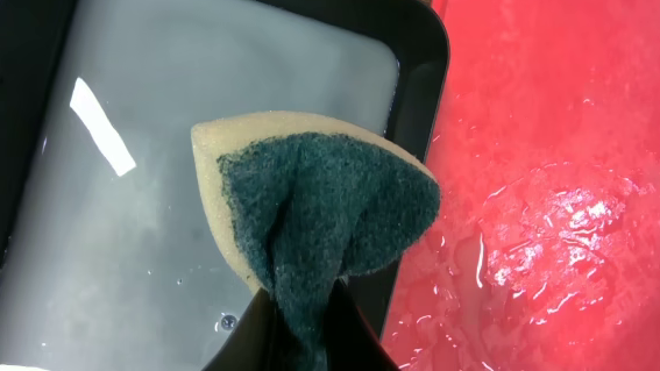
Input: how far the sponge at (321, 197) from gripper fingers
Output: 33 millimetres
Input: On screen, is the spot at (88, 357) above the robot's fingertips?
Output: no
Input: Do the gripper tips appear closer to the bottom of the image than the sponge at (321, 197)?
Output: yes
